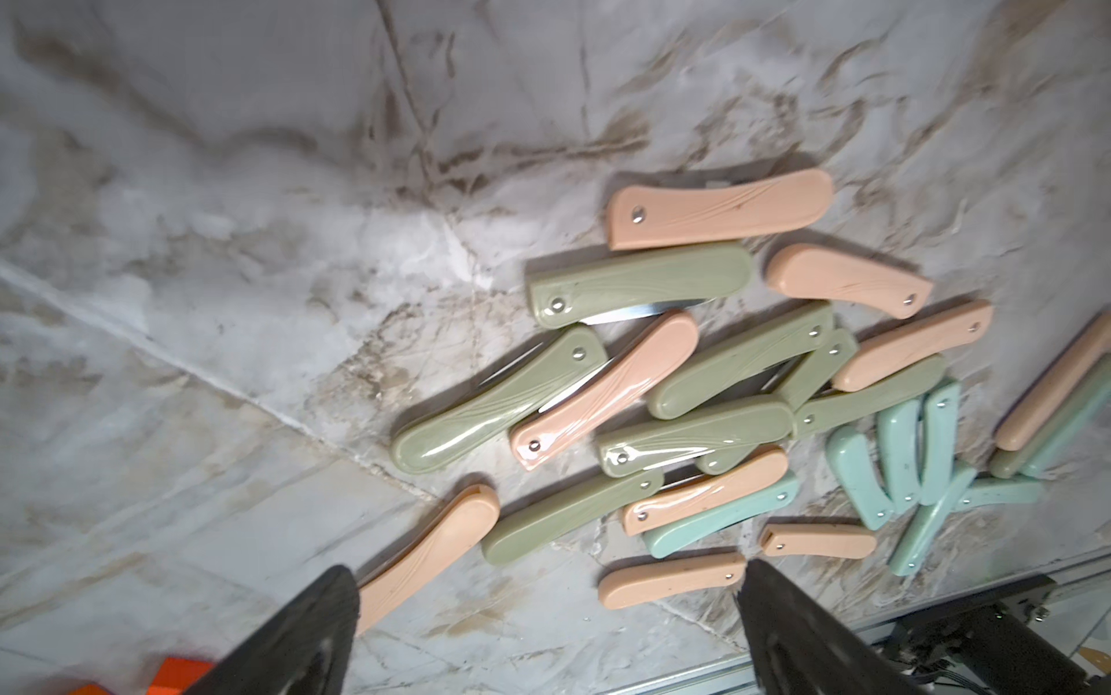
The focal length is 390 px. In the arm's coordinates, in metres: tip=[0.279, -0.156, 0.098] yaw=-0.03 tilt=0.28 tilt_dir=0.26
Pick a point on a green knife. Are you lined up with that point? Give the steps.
Green knife: pixel (588, 500)
Where the gripper would land: (500, 418)
Gap right in the picture ≈ 0.041 m
Gap up in the picture ≈ -0.051 m
Picture right, in the arm's axes = (cos(yaw), sin(yaw)) = (cos(-0.03), sin(-0.03)) = (1.000, -0.030)
Picture up, in the arm's axes = (-sin(yaw), cos(yaw)) = (0.030, 1.000)
Move = gap right × picture right + gap up × picture up = 0.041 × (1.000, -0.030) + (-0.051) × (0.030, 1.000) = (0.039, -0.052) m
Goal = tip + move = (0.279, -0.156) + (0.039, -0.052) = (0.318, -0.208) m
Length of the move = √(0.039² + (-0.052)²) = 0.065 m
Lined up (within 0.02 m)? 0.065 ≥ 0.02, so no
